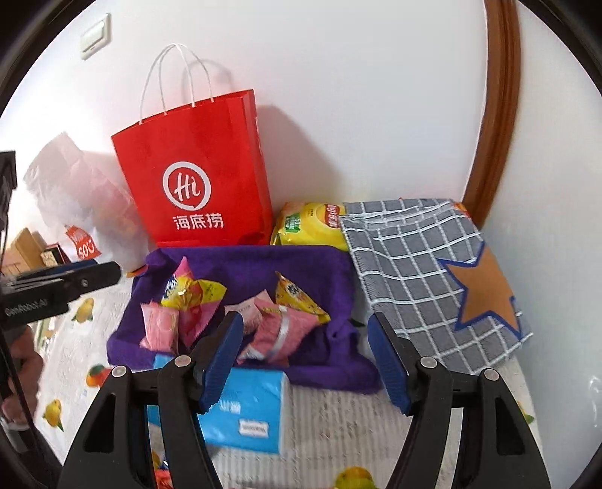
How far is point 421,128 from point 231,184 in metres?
0.36

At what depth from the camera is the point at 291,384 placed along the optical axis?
9.56 inches

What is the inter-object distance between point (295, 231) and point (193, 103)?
291 mm

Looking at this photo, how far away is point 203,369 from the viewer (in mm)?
66

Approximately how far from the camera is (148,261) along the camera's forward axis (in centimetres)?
34.9

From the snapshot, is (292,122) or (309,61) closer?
(309,61)

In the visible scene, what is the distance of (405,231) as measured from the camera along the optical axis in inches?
14.92

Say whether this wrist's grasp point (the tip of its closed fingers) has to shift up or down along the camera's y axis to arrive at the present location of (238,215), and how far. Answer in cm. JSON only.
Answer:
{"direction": "up", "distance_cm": 9.7}

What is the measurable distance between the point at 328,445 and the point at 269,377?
0.348ft

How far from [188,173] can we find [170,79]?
0.20 meters

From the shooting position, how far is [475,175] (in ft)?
1.31

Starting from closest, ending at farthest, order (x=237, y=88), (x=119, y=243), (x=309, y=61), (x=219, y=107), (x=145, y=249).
(x=219, y=107) < (x=309, y=61) < (x=237, y=88) < (x=119, y=243) < (x=145, y=249)

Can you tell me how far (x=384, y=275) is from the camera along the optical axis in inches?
12.00

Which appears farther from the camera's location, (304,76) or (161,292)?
(161,292)

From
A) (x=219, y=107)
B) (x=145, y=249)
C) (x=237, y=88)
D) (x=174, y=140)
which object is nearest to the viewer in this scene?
(x=219, y=107)

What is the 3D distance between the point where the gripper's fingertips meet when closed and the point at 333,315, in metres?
0.17

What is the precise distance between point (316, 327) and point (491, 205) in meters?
0.48

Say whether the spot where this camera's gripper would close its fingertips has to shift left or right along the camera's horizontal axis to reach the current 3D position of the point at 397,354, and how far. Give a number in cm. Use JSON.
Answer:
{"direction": "right", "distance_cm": 3.4}

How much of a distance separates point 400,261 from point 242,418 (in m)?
0.31

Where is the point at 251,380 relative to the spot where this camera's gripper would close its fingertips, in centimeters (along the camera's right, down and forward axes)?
(-5.3, 8.3, 6.6)

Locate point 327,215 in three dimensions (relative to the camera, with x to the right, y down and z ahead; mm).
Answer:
(39, -73, 416)

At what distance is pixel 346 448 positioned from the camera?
0.599ft

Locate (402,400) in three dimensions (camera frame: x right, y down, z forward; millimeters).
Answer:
(33, 49, 63)

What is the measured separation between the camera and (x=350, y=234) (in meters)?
0.35

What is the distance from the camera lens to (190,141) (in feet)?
0.83

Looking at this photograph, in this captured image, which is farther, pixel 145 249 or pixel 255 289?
pixel 145 249

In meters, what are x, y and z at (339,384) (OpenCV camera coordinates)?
(0.038, 0.144, 0.228)
